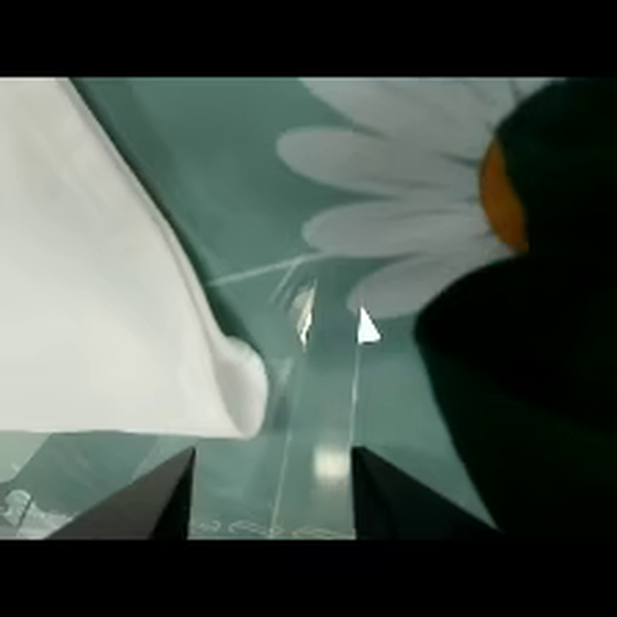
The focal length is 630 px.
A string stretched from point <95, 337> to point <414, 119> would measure 0.15 meters.
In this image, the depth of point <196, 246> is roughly 0.19 meters.
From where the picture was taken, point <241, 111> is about 0.15 meters away.
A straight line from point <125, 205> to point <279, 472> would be 0.14 meters long.
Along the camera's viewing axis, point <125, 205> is 0.19 meters out.
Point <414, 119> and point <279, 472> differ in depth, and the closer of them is point <414, 119>.
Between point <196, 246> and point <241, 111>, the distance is 0.05 meters.
